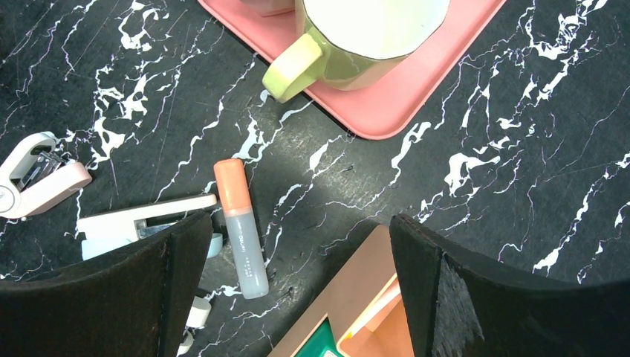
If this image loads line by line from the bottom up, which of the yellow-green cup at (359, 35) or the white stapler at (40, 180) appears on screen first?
the white stapler
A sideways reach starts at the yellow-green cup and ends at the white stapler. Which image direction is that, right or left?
left
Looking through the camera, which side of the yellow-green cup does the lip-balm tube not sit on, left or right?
right
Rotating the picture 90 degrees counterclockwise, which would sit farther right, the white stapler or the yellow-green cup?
the white stapler
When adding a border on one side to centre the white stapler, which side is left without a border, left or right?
right
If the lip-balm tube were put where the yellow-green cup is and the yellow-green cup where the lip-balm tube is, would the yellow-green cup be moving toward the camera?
no
